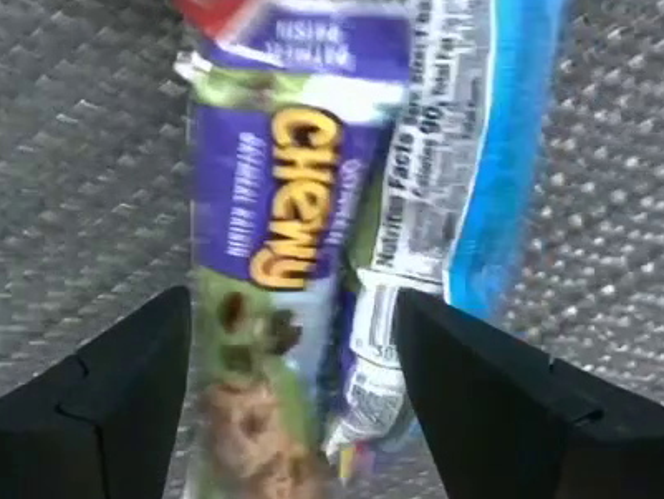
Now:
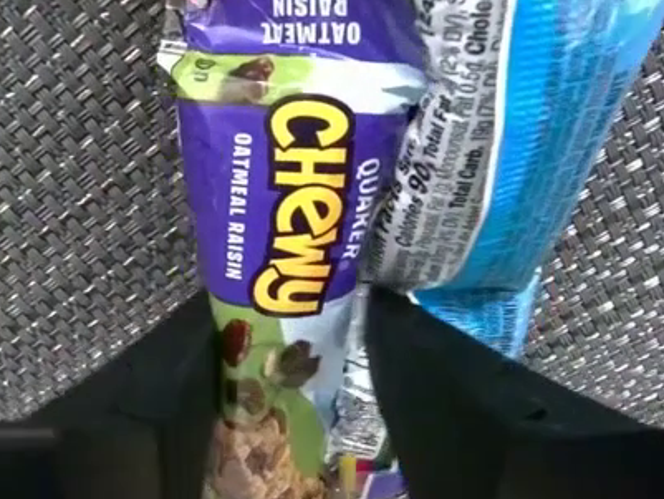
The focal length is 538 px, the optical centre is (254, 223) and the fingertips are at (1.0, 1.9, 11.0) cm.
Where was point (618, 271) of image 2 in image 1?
[618, 256]
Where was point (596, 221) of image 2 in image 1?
[598, 210]
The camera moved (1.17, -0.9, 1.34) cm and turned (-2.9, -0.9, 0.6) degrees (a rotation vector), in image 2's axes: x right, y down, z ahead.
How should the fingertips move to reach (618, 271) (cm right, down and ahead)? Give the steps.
Same point in image 1: (618, 256)
Lens distortion: small
With the camera's turn undone = (618, 256) rotated by (2.9, 0.9, -0.6) degrees = (630, 225)
Disparity in y = 225 - 271 = -46 px
Pixels from centre = 225 - 223 = 2 px
Depth = (focal length · move down - pixels from centre · move ahead) / disparity = (538 · (-0.9) - 2 · 1.34) / (-46) = (-484.2 - 2.68) / (-46) = -486.88 / (-46) = 10.6 cm
Right of the camera = (x - centre x) · depth / focal length = (618 - 254) · 10.6 / 538 = 7.2 cm
Down from the camera = (y - centre y) · depth / focal length = (271 - 223) · 10.6 / 538 = 0.9 cm
From the fingertips = (right, down, depth) - fingertips = (7.2, 0.9, 10.6) - (1.0, 1.9, 11.0) = (6.2, -1.0, -0.4) cm
Between the fingers? no
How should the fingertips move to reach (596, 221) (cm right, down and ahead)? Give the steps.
Same point in image 1: (598, 210)
Lens distortion: small
With the camera's turn undone = (598, 210) rotated by (2.9, 0.9, -0.6) degrees = (611, 179)
Disparity in y = 179 - 221 = -42 px
Pixels from centre = 179 - 223 = -44 px
Depth = (focal length · move down - pixels from centre · move ahead) / disparity = (538 · (-0.9) - (-44) · 1.34) / (-42) = (-484.2 - (-58.96)) / (-42) = -425.24 / (-42) = 10.1 cm
Right of the camera = (x - centre x) · depth / focal length = (596 - 254) · 10.1 / 538 = 6.4 cm
Down from the camera = (y - centre y) · depth / focal length = (221 - 223) · 10.1 / 538 = 0.0 cm
From the fingertips = (right, down, depth) - fingertips = (6.4, 0.0, 10.1) - (1.0, 1.9, 11.0) = (5.4, -1.9, -0.9) cm
Between the fingers? no
